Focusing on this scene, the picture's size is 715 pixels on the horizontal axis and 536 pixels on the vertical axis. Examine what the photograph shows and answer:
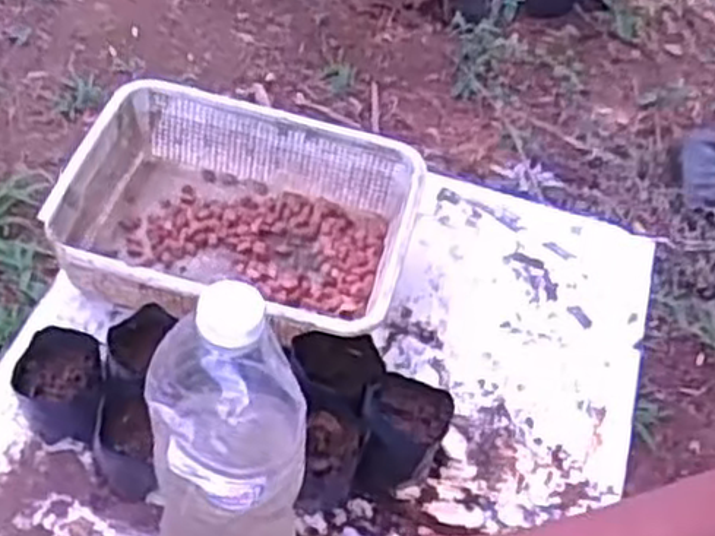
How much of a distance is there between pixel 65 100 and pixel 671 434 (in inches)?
54.71

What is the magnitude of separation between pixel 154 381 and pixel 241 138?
468 mm

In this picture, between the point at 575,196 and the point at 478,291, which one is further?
the point at 575,196

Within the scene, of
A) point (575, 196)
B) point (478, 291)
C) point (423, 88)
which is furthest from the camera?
point (423, 88)

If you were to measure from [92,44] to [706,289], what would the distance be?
4.678 ft

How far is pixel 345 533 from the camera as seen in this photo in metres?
0.727

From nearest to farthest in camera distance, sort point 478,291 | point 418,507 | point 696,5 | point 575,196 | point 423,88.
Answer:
point 418,507, point 478,291, point 575,196, point 423,88, point 696,5

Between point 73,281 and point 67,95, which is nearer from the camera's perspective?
point 73,281

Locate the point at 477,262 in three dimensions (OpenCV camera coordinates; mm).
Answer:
(111, -5, 920)

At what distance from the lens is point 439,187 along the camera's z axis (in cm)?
96.4

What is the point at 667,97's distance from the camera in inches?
87.58

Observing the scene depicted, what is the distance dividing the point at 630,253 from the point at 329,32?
1455 mm

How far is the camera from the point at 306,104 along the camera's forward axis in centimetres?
217.5

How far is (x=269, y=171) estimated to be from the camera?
3.067 ft

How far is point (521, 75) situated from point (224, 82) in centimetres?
66.3

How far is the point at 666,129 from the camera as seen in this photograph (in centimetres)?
214.3

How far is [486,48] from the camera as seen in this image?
219.6 centimetres

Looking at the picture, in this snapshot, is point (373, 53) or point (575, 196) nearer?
point (575, 196)

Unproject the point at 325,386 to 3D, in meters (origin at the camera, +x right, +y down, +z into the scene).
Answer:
(-0.024, 0.090, 0.746)

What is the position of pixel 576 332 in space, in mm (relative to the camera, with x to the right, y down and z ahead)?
(195, 57, 890)

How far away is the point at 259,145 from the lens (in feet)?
3.048

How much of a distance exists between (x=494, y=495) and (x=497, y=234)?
10.91 inches

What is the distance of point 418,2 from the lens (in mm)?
2298
